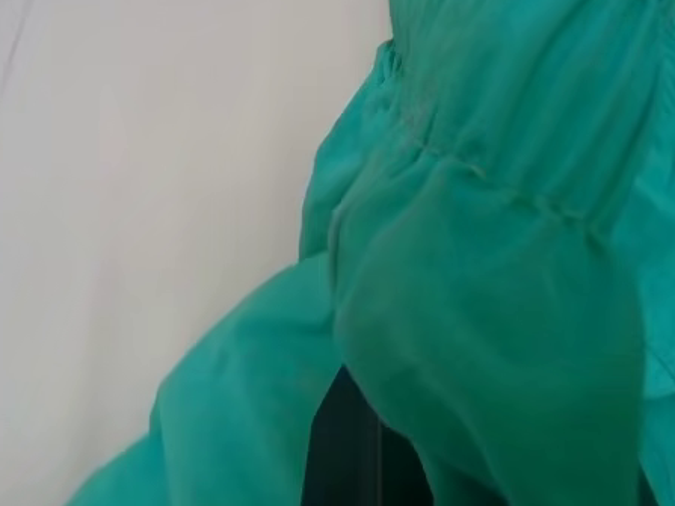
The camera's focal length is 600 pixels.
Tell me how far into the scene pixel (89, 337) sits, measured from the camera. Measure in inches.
7.9in

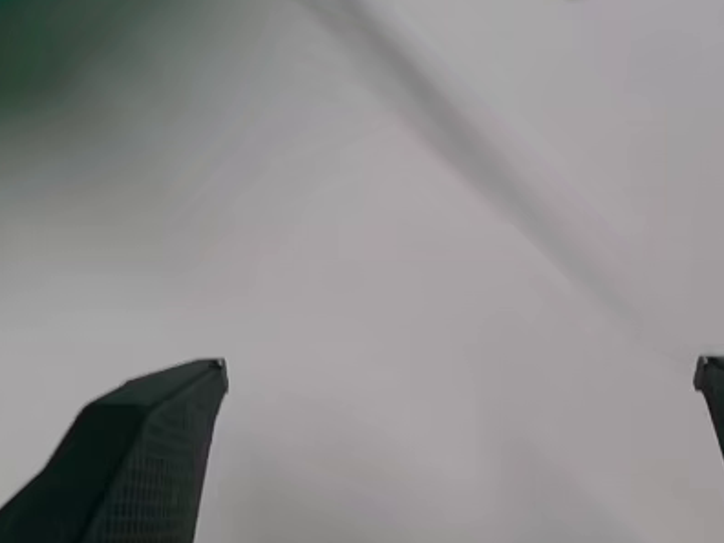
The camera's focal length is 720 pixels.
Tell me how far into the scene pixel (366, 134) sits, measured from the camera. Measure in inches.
8.1in

